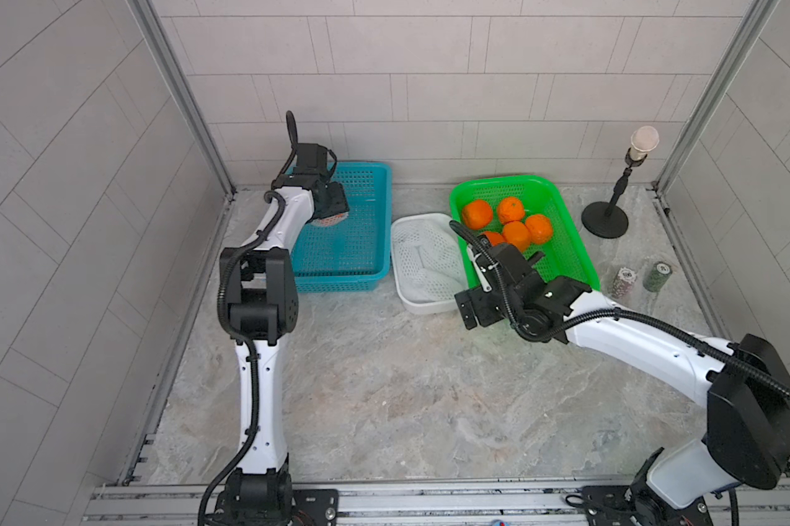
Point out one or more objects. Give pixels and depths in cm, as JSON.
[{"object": "netted orange front corner", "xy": [540, 228], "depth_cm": 106.1}, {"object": "black stand with bulb", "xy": [605, 220], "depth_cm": 114.1}]
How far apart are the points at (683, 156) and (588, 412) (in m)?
0.705
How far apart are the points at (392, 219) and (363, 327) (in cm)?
24.5
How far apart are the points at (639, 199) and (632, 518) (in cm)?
74.5
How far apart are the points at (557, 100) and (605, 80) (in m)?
0.109
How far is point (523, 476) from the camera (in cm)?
78.7
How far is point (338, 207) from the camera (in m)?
0.982
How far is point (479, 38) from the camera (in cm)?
95.5
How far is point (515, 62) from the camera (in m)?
0.996
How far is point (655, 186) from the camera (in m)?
1.249
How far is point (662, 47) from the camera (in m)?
0.963
